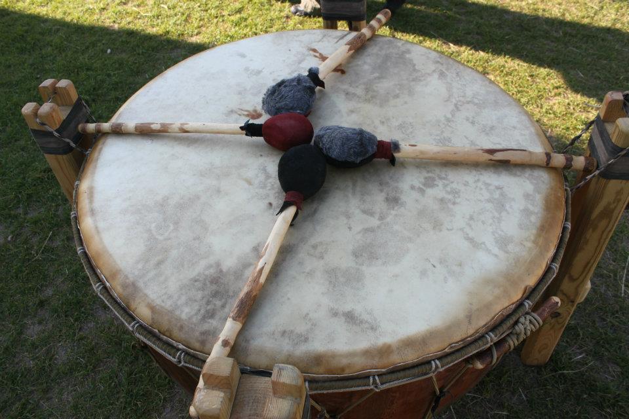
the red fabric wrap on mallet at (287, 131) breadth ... 5.8 cm
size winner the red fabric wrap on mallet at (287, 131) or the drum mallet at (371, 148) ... the drum mallet
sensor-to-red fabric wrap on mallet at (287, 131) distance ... 107.0 cm
